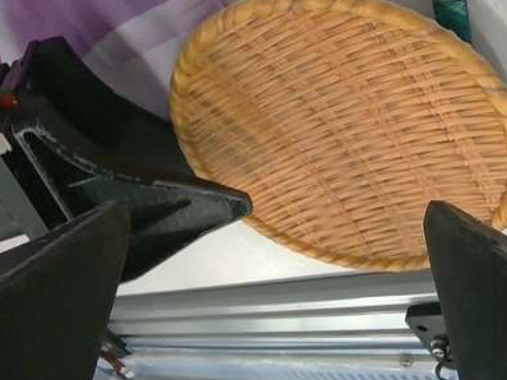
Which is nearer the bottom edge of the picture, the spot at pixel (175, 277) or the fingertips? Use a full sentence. The spot at pixel (175, 277) is nearer the bottom of the picture than the fingertips.
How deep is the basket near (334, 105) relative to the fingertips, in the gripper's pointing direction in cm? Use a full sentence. Along where the gripper points, the separation between its tips and the basket is 8.5cm.
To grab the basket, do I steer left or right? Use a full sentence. The basket lies to the gripper's right.
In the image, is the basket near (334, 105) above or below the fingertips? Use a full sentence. The basket near (334, 105) appears above the fingertips in the image.
